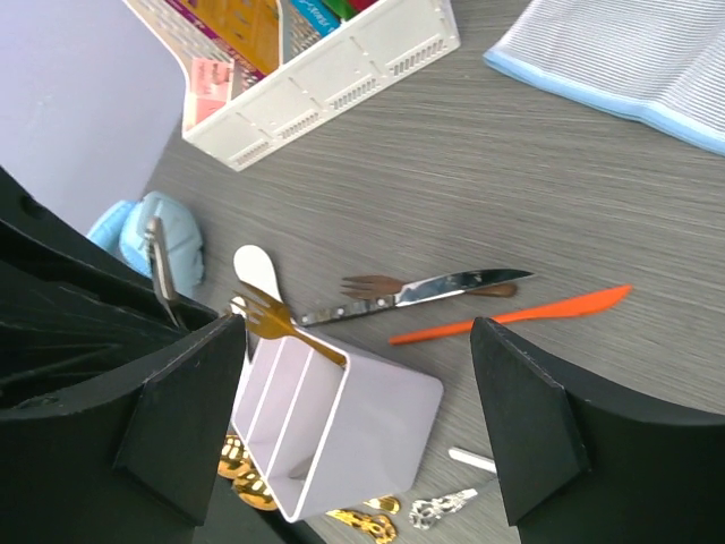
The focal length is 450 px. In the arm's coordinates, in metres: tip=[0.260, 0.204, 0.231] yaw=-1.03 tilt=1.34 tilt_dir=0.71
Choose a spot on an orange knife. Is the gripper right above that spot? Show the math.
Orange knife: pixel (593, 303)
Going straight down, the gripper lands at: (532, 398)
Error right in the picture ≈ 0.051 m
Error up in the picture ≈ 0.060 m
Picture right, in the arm's axes = (cos(yaw), sin(yaw)) = (cos(-1.03), sin(-1.03)) = (0.515, -0.857)
Picture up, in the arm's axes = (-sin(yaw), cos(yaw)) = (0.857, 0.515)
Move = error right × picture right + error up × picture up = 0.051 × (0.515, -0.857) + 0.060 × (0.857, 0.515) = (0.078, -0.013) m
Target = tip + move = (0.260, 0.204) + (0.078, -0.013) = (0.338, 0.191) m
Length of the move = √(0.078² + (-0.013)²) = 0.079 m
Lined up (within 0.02 m)? 0.079 ≥ 0.02, so no
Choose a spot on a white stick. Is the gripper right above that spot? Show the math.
White stick: pixel (479, 461)
Going straight down, the gripper lands at: (532, 398)
Error right in the picture ≈ -0.041 m
Error up in the picture ≈ -0.042 m
Picture right, in the arm's axes = (cos(yaw), sin(yaw)) = (cos(-1.03), sin(-1.03)) = (0.515, -0.857)
Picture up, in the arm's axes = (-sin(yaw), cos(yaw)) = (0.857, 0.515)
Move = error right × picture right + error up × picture up = -0.041 × (0.515, -0.857) + (-0.042) × (0.857, 0.515) = (-0.057, 0.014) m
Target = tip + move = (0.260, 0.204) + (-0.057, 0.014) = (0.203, 0.218) m
Length of the move = √((-0.057)² + 0.014²) = 0.059 m
Lined up (within 0.02 m)? 0.059 ≥ 0.02, so no
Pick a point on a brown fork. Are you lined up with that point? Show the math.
Brown fork: pixel (366, 288)
Going straight down, the gripper lands at: (532, 398)
Error right in the picture ≈ -0.136 m
Error up in the picture ≈ 0.108 m
Picture right, in the arm's axes = (cos(yaw), sin(yaw)) = (cos(-1.03), sin(-1.03)) = (0.515, -0.857)
Picture up, in the arm's axes = (-sin(yaw), cos(yaw)) = (0.857, 0.515)
Move = error right × picture right + error up × picture up = -0.136 × (0.515, -0.857) + 0.108 × (0.857, 0.515) = (0.023, 0.172) m
Target = tip + move = (0.260, 0.204) + (0.023, 0.172) = (0.283, 0.376) m
Length of the move = √(0.023² + 0.172²) = 0.174 m
Lined up (within 0.02 m)? 0.174 ≥ 0.02, so no
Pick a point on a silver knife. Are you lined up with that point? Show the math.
Silver knife: pixel (446, 286)
Going straight down, the gripper lands at: (532, 398)
Error right in the picture ≈ -0.052 m
Error up in the picture ≈ 0.091 m
Picture right, in the arm's axes = (cos(yaw), sin(yaw)) = (cos(-1.03), sin(-1.03)) = (0.515, -0.857)
Picture up, in the arm's axes = (-sin(yaw), cos(yaw)) = (0.857, 0.515)
Move = error right × picture right + error up × picture up = -0.052 × (0.515, -0.857) + 0.091 × (0.857, 0.515) = (0.051, 0.091) m
Target = tip + move = (0.260, 0.204) + (0.051, 0.091) = (0.311, 0.295) m
Length of the move = √(0.051² + 0.091²) = 0.104 m
Lined up (within 0.02 m)? 0.104 ≥ 0.02, so no
